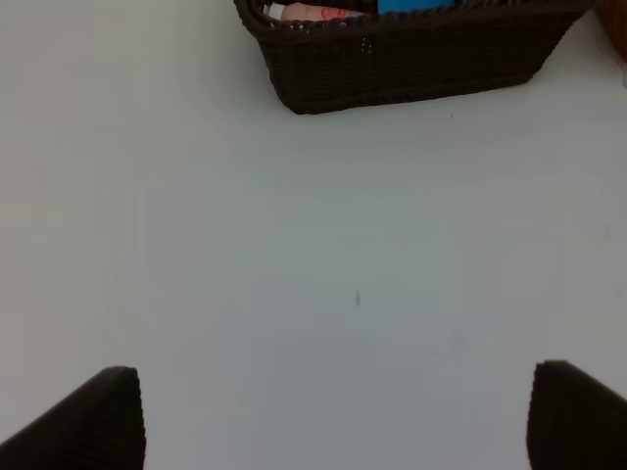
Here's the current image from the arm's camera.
Query: Compute the distance between the fingertips and the dark basket seen at column 475, row 46. Use centimeters.
Result: The separation between the fingertips and the dark basket seen at column 475, row 46 measures 29.4 centimeters.
Query: Estimate how far the tan basket seen at column 612, row 26 sits to the left or right of the gripper tips. Use centimeters.
Result: The left/right displacement of the tan basket seen at column 612, row 26 relative to the tool tip is 21.3 centimeters to the right.
Query: From where this photo was taken, how far away is the tan basket seen at column 612, row 26 in centimeters?
Result: The image puts the tan basket seen at column 612, row 26 at a depth of 43.7 centimeters.
Query: wrist view, fingers at the tan basket seen at column 612, row 26, up or down?
Result: In the camera picture, the vertical way to aim at the tan basket seen at column 612, row 26 is up.
